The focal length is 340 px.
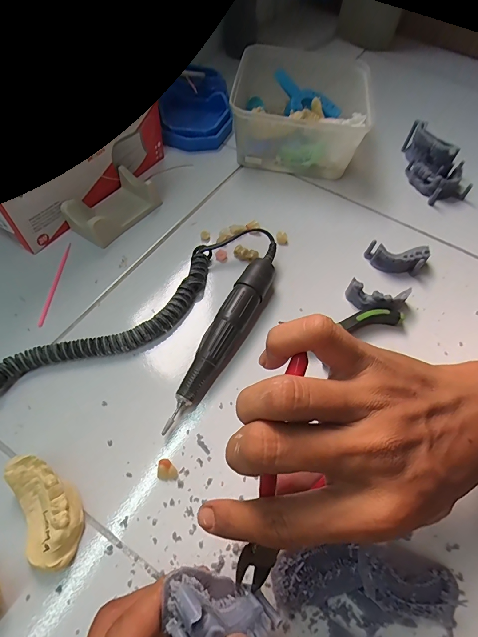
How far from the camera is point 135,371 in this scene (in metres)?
0.284

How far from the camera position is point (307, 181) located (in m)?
0.415

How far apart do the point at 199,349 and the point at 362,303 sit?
0.520 feet

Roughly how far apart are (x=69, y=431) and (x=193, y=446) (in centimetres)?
9.4

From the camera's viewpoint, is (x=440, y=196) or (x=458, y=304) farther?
(x=440, y=196)

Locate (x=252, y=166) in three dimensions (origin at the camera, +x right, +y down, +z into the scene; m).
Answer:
(0.017, -0.185, 0.418)

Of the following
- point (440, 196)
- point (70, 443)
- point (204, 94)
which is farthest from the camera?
point (204, 94)

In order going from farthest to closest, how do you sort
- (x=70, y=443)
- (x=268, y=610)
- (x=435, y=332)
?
(x=435, y=332), (x=70, y=443), (x=268, y=610)

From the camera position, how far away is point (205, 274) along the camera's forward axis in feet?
1.063

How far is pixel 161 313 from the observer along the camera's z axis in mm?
296

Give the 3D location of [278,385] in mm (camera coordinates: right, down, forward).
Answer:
(17, 29, 149)

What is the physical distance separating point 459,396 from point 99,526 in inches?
9.35

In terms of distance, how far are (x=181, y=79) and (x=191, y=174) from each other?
0.139 metres

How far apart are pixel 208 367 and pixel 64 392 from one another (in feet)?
0.381

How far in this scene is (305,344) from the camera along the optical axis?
164 millimetres

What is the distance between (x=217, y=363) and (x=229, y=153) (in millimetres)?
293

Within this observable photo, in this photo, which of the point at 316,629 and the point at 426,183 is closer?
the point at 316,629

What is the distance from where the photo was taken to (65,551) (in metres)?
0.212

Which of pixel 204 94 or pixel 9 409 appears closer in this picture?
pixel 9 409

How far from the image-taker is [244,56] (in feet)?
1.350

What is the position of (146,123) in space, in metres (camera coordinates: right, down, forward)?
(-0.099, -0.209, 0.366)

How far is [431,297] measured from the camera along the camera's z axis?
0.339 metres

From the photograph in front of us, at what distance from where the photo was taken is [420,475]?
0.506 feet
